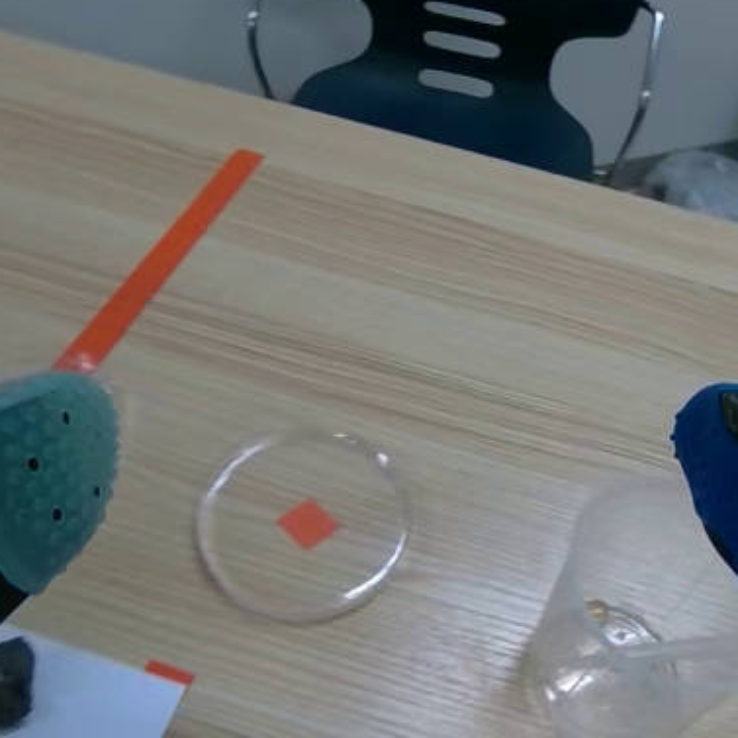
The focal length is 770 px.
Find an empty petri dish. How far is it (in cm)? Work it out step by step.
Position in the image: (302, 523)
Edge pixels: (196, 526), (408, 526)
Size in pixels = 408 - 196 = 212 px
Physical size ≈ 9.2 cm
Distance = focal length × physical size / size in pixels = 770 × 9.2 / 212 = 33.4 cm
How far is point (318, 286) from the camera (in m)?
0.43
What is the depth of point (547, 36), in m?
1.04
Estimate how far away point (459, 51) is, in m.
1.10
